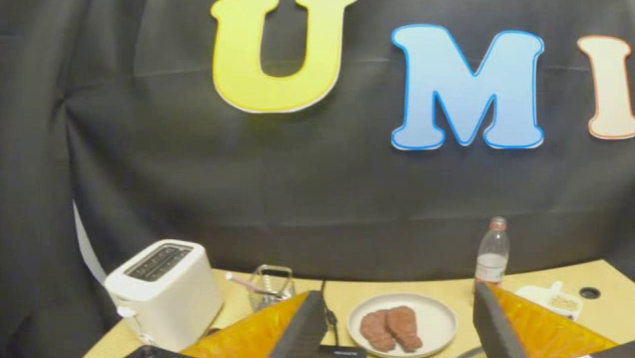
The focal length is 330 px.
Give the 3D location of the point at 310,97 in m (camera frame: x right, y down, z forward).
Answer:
(-0.021, -0.198, 0.672)

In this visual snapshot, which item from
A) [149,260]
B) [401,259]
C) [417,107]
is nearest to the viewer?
[149,260]

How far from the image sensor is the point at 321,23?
62.5cm

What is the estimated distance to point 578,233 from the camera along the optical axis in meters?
0.61

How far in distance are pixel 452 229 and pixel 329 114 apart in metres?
0.42

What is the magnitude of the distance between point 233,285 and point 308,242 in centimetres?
24.0

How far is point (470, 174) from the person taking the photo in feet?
2.20

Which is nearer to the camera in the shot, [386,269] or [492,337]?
[492,337]

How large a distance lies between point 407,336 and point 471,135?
19.86 inches

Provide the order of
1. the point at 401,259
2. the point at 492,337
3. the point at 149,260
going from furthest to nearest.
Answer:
the point at 401,259 > the point at 149,260 > the point at 492,337

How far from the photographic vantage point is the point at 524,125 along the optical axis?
0.60 m

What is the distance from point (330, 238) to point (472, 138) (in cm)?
42.8

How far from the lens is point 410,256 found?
29.39 inches

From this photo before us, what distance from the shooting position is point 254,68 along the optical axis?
670 mm

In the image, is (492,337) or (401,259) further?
(401,259)

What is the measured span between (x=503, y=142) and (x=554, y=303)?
433 mm

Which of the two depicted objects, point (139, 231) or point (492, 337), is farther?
point (139, 231)

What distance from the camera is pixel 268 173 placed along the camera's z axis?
0.73 metres

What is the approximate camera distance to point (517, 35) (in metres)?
0.56

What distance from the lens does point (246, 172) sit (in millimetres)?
739

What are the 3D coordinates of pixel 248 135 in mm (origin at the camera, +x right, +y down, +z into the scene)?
(-160, -108, 710)

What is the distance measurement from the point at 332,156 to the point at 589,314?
0.70 metres

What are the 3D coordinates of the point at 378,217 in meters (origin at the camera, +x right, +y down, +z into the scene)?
(0.141, 0.104, 0.734)
